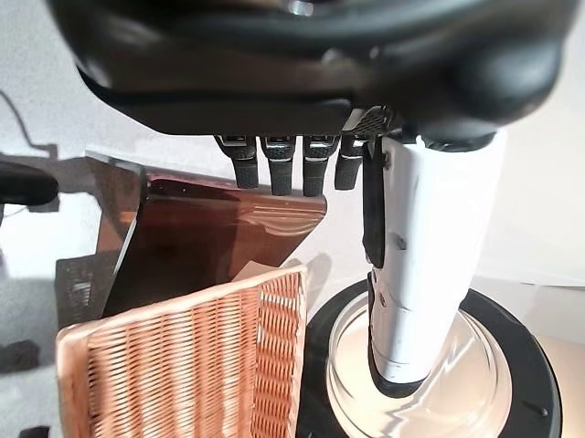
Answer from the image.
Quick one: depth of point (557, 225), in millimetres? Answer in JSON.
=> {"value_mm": 1440}
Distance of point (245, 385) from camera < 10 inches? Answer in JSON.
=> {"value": false}
